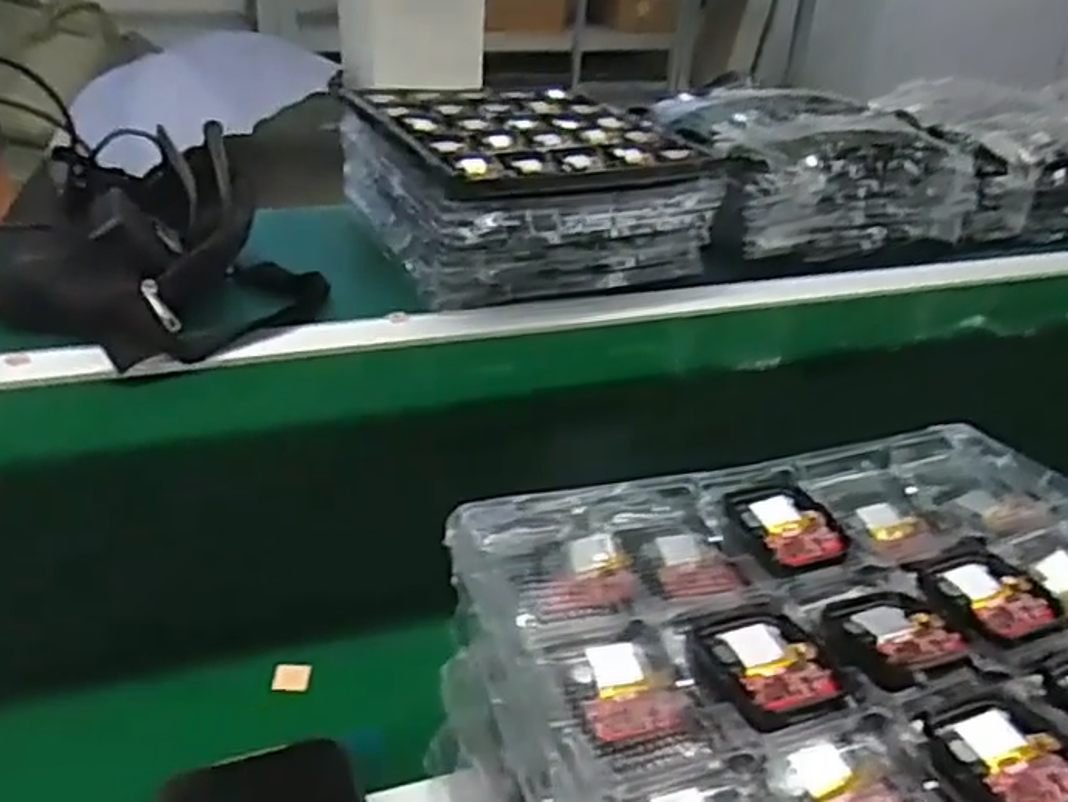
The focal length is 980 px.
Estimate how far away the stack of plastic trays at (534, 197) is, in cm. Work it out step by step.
Edge pixels: (345, 197), (726, 192)
True span ≈ 36.8 cm
Span in the image = √((726 - 345)² + (197 - 192)²) = 381 px
Depth = focal length · true span / span in the image = 980 · 36.8 / 381 = 94.7 cm
